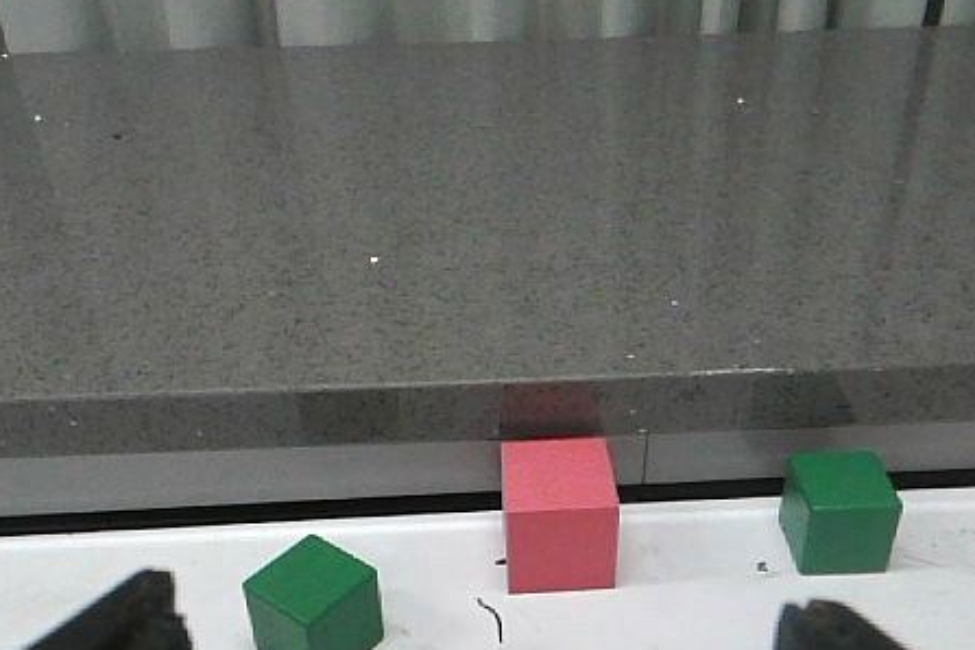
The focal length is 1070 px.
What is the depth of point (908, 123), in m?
0.886
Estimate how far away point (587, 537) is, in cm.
56.1
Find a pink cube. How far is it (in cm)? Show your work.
Pixel: (557, 483)
Endpoints: (557, 439), (566, 589)
Size in the image = √((566 - 557)² + (589 - 439)²) = 150 px
True size ≈ 8.2 cm
Depth = focal length · true size / size in the image = 1070 · 8.2 / 150 = 58.5 cm
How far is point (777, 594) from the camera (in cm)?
57.9
